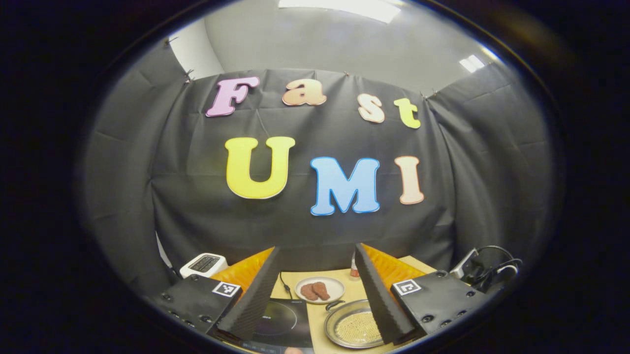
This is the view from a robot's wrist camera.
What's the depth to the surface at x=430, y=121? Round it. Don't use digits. eighty-nine centimetres
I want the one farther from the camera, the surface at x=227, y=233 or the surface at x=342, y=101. the surface at x=342, y=101
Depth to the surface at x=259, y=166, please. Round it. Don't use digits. seventy-four centimetres
